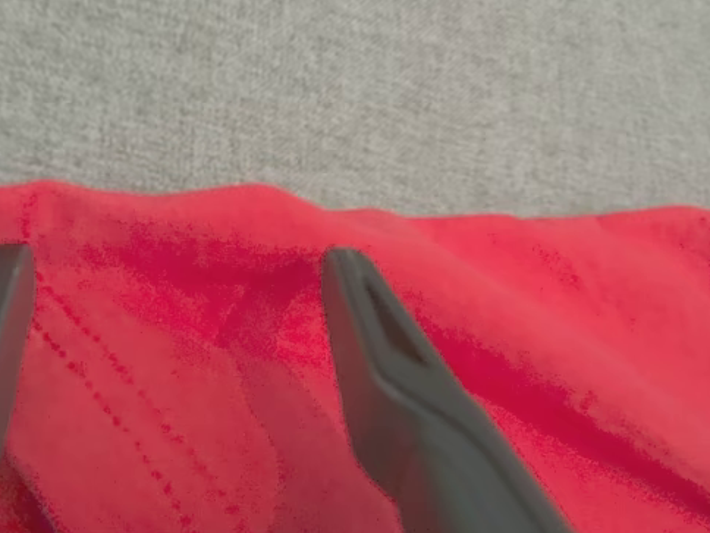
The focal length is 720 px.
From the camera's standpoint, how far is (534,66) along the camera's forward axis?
0.182 m

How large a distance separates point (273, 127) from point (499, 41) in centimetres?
6.9

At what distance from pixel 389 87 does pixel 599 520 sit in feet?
0.324

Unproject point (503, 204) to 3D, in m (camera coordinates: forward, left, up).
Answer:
(0.166, -0.031, 0.014)

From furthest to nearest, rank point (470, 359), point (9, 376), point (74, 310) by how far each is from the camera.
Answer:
point (470, 359)
point (74, 310)
point (9, 376)

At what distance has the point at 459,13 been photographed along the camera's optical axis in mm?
170

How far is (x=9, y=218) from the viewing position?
96 millimetres

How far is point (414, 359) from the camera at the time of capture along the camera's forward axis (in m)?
0.091

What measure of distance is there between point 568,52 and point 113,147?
0.124 meters

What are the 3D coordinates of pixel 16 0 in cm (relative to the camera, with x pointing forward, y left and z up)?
(10.5, 5.4, 4.4)

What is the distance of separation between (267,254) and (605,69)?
4.75 inches

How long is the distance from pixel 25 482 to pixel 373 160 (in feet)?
0.289

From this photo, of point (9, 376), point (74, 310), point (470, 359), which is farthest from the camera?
point (470, 359)

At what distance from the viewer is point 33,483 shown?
94 mm

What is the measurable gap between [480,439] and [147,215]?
59mm

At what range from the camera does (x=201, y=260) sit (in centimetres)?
11.6

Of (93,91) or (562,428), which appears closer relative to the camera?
(93,91)

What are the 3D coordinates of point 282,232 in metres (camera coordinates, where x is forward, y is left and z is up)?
(0.119, 0.012, 0.006)

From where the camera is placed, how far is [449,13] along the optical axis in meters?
0.168

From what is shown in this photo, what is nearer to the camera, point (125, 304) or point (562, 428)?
point (125, 304)

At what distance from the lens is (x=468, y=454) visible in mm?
80

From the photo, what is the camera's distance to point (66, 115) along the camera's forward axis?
108 mm

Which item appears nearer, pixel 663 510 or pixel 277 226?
pixel 277 226
